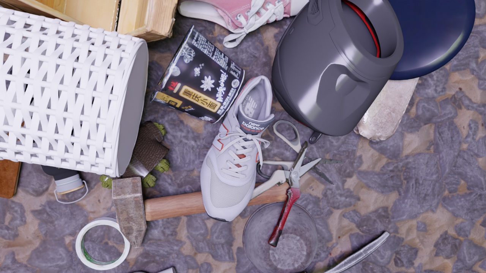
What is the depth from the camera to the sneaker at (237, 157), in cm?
53.5
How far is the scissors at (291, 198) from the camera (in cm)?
60.1
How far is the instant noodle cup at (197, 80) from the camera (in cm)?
56.4
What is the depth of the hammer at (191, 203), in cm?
60.6
